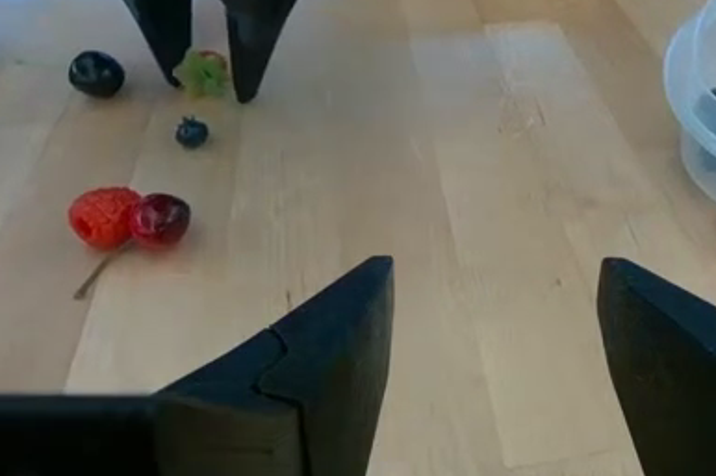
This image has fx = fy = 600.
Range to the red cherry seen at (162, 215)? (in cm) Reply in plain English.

The estimated depth of the red cherry seen at (162, 215) from the camera is 23.3 cm.

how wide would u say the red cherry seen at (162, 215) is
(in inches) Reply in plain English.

Width-wise, the red cherry seen at (162, 215) comes in at 0.9 in.

